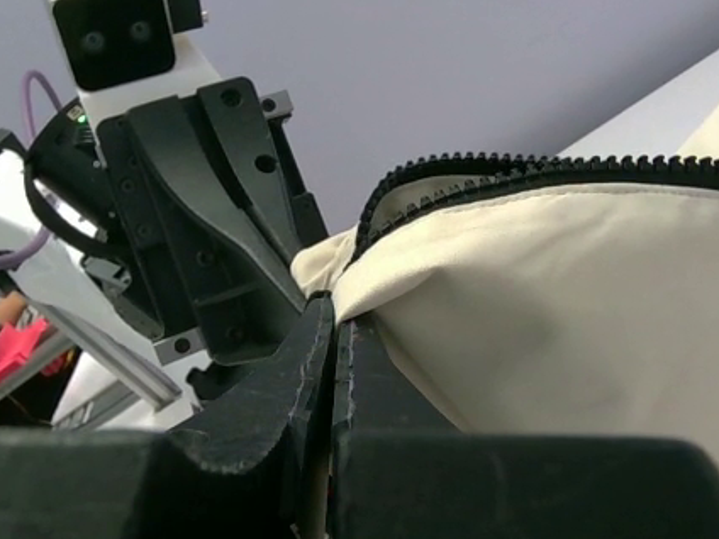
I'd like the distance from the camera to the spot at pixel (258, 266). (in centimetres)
Roughly 20.2 centimetres
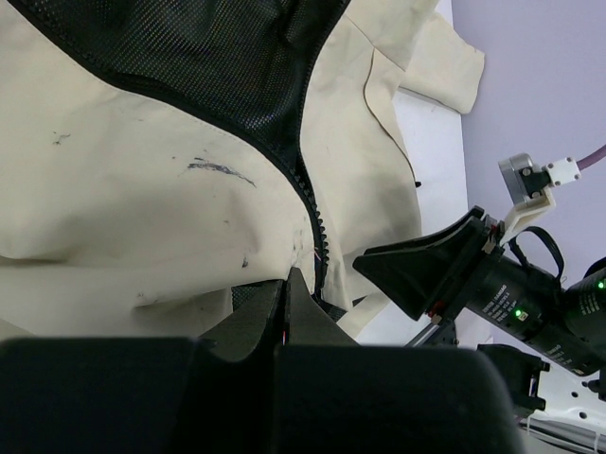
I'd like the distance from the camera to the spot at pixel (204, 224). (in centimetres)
Roughly 14.3 centimetres
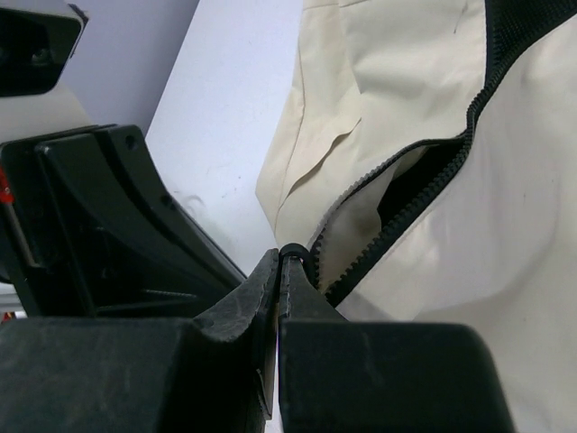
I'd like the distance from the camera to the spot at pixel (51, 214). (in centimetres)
Roughly 14.3 centimetres
